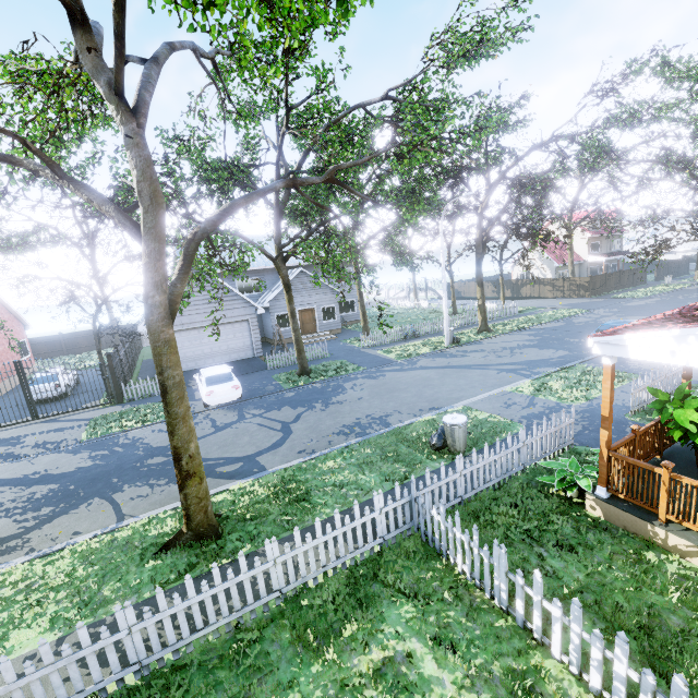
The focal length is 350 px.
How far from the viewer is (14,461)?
12.6m

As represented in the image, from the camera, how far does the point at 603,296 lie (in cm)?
3625

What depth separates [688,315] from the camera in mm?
6000

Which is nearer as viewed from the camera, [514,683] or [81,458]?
[514,683]

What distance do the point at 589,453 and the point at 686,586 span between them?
13.2 ft

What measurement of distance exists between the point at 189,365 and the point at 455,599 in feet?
62.9

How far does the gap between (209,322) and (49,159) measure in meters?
14.9

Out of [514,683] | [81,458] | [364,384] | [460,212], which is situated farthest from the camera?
[460,212]

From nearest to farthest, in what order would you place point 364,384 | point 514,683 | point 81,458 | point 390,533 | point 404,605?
point 514,683, point 404,605, point 390,533, point 81,458, point 364,384

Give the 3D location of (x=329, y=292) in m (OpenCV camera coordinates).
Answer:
(-1.62, -4.77, 29.61)

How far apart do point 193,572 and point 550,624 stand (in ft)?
19.6

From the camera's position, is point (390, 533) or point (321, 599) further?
point (390, 533)

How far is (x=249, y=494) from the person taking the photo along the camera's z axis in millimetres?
8773

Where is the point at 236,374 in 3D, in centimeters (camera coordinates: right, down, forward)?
(-663, 151, 2050)

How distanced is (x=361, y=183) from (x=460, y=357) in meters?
10.5

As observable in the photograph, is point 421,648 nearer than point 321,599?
Yes

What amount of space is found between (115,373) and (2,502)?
8.16 m

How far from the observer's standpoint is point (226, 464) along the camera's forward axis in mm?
10672

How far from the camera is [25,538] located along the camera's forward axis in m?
8.27

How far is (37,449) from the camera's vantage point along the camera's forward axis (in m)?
13.3

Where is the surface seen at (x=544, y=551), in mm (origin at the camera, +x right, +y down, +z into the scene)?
(3379, 3492, 6023)

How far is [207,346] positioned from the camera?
21047 mm

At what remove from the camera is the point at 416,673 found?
4426 mm
